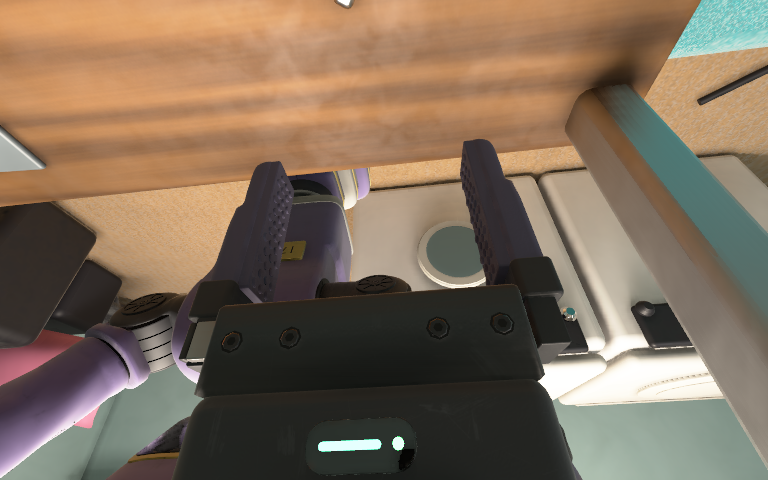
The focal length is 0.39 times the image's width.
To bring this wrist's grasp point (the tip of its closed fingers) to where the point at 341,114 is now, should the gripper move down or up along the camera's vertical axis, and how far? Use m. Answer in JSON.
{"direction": "up", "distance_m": 0.088}

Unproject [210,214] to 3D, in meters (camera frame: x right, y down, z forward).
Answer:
(-0.891, -0.131, 1.643)

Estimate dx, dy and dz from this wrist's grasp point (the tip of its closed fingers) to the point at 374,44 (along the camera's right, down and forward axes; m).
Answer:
(-0.003, -0.124, 0.124)

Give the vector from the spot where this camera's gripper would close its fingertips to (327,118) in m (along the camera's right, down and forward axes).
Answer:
(-0.049, -0.086, 0.174)

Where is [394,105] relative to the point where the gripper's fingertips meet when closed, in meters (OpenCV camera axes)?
(0.014, -0.094, 0.166)

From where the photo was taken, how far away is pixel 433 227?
4.283 ft

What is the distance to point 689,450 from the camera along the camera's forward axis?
6.464 ft

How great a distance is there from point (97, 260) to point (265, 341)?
2.548 metres

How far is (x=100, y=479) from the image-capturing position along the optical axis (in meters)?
2.222

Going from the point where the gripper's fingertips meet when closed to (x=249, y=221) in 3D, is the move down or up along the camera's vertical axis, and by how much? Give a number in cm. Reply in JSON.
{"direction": "down", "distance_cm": 2.3}

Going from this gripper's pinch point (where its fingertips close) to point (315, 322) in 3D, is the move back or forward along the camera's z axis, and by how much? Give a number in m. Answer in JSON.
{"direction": "back", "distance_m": 0.057}

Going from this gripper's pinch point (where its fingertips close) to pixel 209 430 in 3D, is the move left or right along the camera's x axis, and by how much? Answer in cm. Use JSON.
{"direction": "left", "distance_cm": 2.8}

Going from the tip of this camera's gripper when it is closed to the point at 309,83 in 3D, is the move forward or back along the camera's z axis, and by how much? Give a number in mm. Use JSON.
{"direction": "forward", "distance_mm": 147}

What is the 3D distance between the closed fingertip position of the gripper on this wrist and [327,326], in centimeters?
7.5

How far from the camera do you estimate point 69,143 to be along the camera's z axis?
314 millimetres

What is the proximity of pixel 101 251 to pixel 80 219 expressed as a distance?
0.305 meters

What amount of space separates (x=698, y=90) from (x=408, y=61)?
59.78 inches

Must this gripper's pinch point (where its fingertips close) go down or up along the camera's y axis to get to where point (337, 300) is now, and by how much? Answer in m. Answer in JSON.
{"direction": "down", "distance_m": 0.043}

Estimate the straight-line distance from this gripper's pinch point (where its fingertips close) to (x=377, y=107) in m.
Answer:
0.191

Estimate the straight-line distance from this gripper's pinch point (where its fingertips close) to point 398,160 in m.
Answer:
0.227
